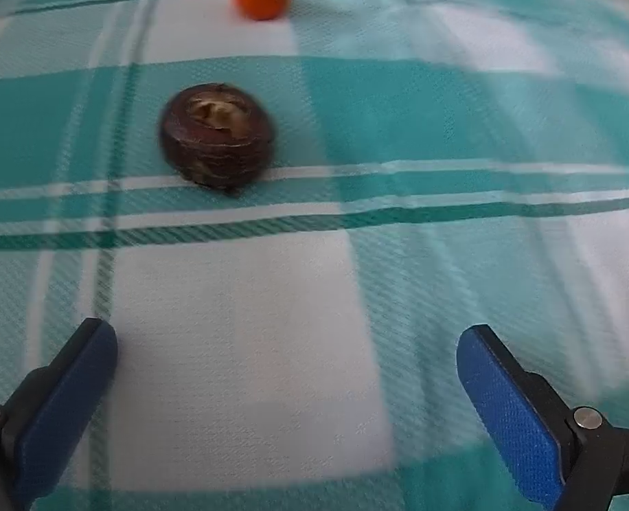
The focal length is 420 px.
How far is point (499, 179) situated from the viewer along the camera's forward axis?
162mm

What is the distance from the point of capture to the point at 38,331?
0.108m

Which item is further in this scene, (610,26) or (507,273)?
(610,26)

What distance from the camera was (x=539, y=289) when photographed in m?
0.138

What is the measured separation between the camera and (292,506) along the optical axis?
0.096 m

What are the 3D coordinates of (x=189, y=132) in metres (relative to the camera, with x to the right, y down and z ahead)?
(-0.041, -0.040, 0.131)

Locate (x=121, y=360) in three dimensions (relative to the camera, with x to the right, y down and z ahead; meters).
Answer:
(-0.053, 0.031, 0.109)

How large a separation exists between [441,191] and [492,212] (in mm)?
22

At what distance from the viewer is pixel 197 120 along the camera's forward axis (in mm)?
132

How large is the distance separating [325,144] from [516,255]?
8.4cm

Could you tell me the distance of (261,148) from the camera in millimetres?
135

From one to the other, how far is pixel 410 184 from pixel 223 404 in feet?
0.330

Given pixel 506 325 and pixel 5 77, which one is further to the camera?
pixel 5 77

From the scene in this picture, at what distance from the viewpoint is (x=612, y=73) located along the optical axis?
24.3 centimetres

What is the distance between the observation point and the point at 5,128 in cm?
14.3

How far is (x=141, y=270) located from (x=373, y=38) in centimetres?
16.9

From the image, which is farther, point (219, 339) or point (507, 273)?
point (507, 273)

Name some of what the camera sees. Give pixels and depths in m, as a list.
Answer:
- dark brown wrinkled fruit (217,142): 0.129 m
